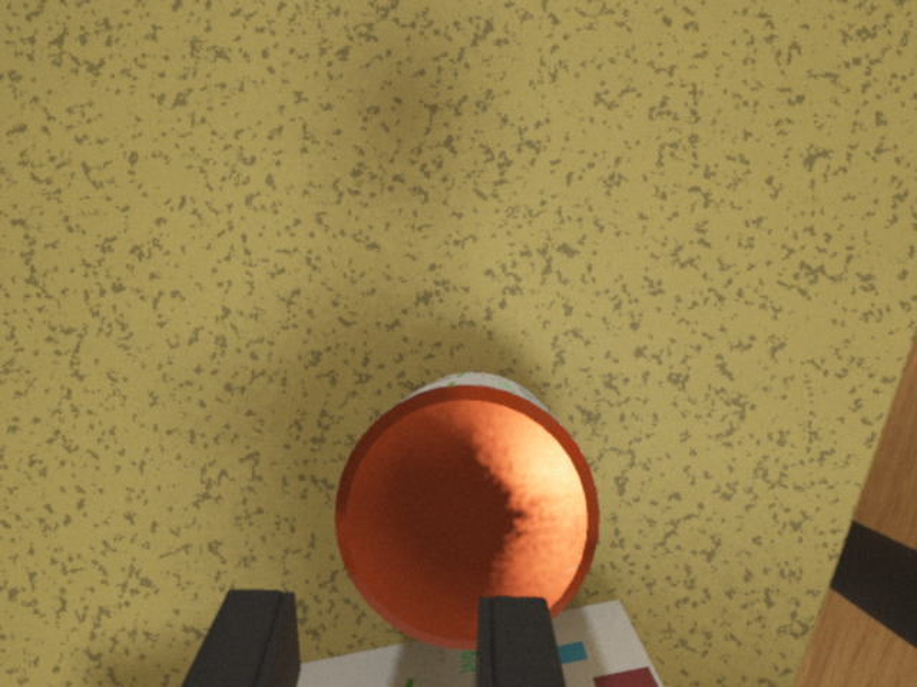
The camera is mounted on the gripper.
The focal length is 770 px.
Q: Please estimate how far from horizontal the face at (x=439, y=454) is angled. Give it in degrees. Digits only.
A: 0
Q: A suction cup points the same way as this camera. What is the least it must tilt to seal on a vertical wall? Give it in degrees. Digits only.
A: 88
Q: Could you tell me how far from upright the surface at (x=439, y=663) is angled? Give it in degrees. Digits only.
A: 0
